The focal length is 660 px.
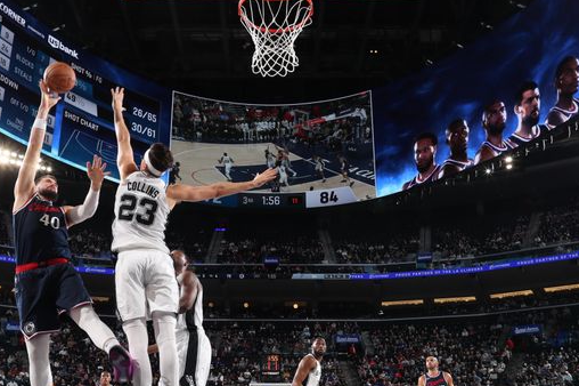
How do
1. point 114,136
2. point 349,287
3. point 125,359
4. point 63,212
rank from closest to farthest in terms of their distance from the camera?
1. point 125,359
2. point 63,212
3. point 114,136
4. point 349,287

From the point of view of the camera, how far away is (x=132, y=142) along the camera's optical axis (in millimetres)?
25455

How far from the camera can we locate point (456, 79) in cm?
2660

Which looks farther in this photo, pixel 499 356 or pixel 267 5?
pixel 499 356

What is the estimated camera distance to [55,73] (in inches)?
226

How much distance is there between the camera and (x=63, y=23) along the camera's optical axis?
90.6 ft

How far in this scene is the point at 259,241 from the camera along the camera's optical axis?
114 feet

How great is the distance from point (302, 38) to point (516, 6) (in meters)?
8.73

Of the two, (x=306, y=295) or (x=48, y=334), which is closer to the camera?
(x=48, y=334)

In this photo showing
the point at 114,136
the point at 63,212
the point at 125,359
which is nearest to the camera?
the point at 125,359

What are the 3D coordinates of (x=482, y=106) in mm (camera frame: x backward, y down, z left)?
(-25220, -3228, -7257)

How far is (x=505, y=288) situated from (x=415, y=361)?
645cm

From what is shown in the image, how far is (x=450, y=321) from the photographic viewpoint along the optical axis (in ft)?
103

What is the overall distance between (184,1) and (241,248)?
41.5ft

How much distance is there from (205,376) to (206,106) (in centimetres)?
2325

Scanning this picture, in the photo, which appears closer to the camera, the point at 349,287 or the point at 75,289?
the point at 75,289

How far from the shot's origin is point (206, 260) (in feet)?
107

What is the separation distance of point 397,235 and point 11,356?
19.4m

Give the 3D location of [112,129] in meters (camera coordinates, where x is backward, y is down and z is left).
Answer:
(-25.25, -2.41, 6.76)

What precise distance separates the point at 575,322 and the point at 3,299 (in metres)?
24.7

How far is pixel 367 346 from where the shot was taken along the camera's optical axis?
30.5m

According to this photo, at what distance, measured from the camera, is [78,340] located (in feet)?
93.0

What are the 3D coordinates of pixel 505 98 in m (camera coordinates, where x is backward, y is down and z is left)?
(-24.36, -3.40, -7.83)
